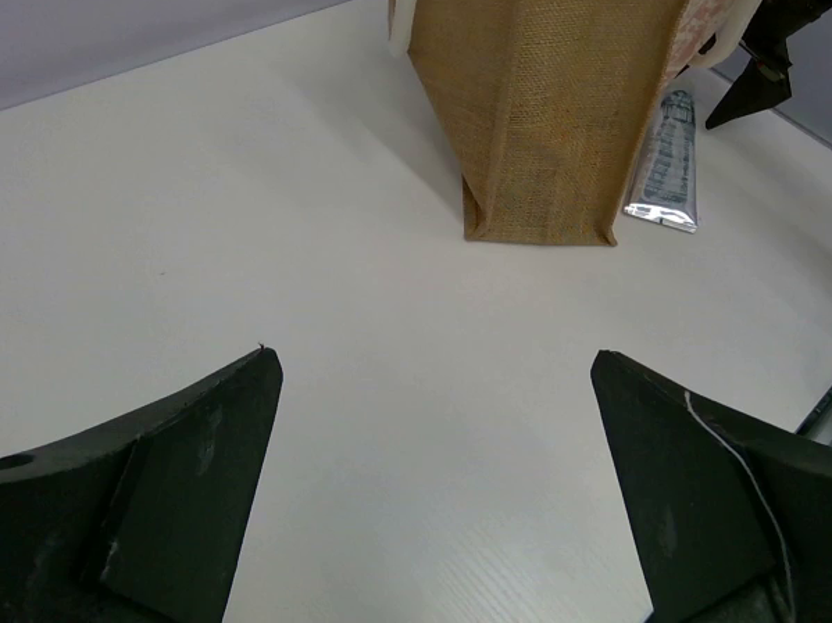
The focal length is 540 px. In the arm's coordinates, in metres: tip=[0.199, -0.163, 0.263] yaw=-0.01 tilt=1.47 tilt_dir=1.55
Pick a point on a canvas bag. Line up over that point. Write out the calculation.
Canvas bag: at (545, 57)
Where the gripper would land: (401, 538)
Offset right in the image ~ 0.079 m
Offset up in the image ~ 0.293 m
Image right, in the arm's axes = (cos(yaw), sin(yaw)) = (cos(-0.01), sin(-0.01)) = (1.000, -0.010)
Image up, in the arm's axes = (-sin(yaw), cos(yaw)) = (0.010, 1.000)
Move = offset right * image right + offset up * image up = 0.079 * (1.000, -0.010) + 0.293 * (0.010, 1.000) = (0.082, 0.292) m
Goal = tip + move = (0.199, -0.163) + (0.082, 0.292) = (0.281, 0.129) m
Length of the move = sqrt(0.082**2 + 0.292**2) = 0.303 m
Lined up to begin with (within 0.02 m)? 0.303 >= 0.02, so no
